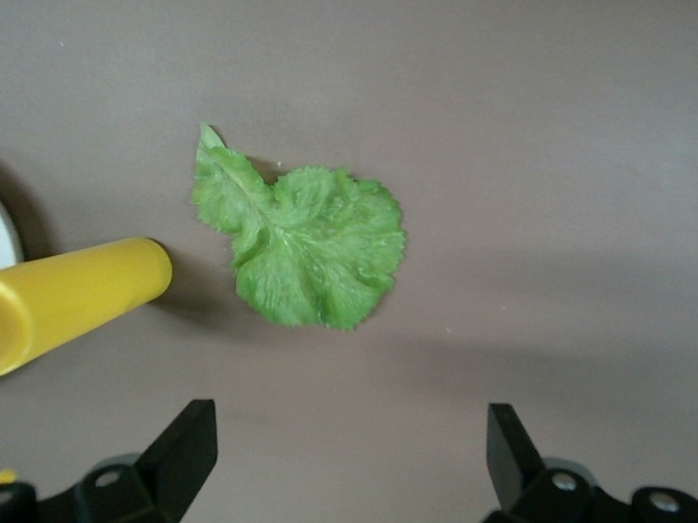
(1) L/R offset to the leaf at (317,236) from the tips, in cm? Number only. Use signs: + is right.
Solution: -3.4
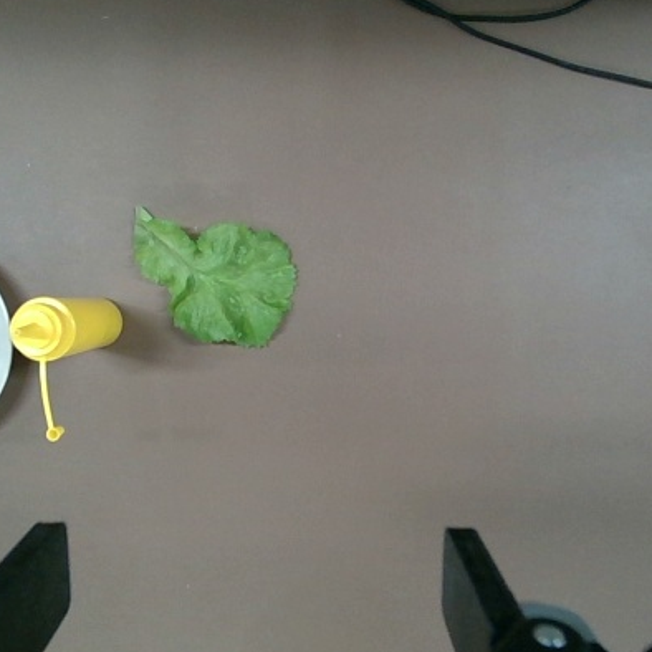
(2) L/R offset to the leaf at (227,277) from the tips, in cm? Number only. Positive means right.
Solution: -5.6
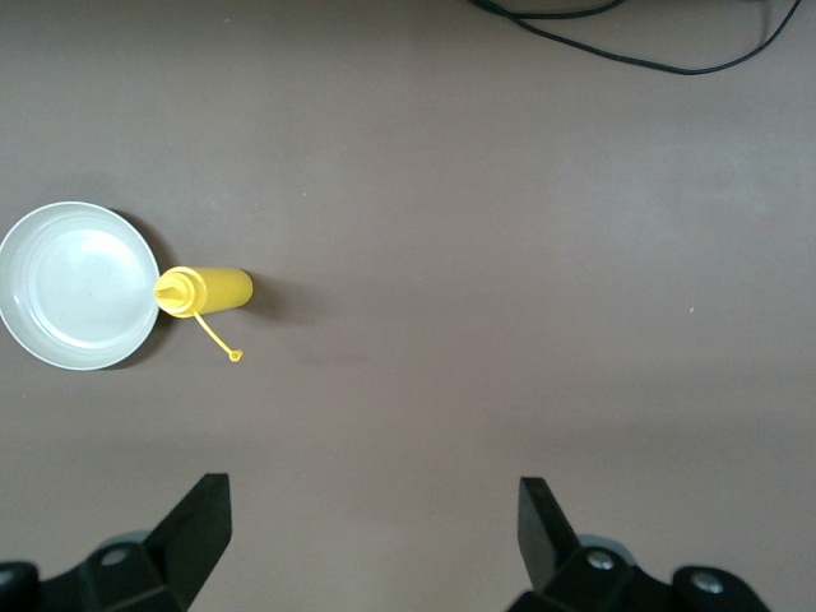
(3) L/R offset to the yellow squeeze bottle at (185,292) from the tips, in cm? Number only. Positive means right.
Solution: -19.2
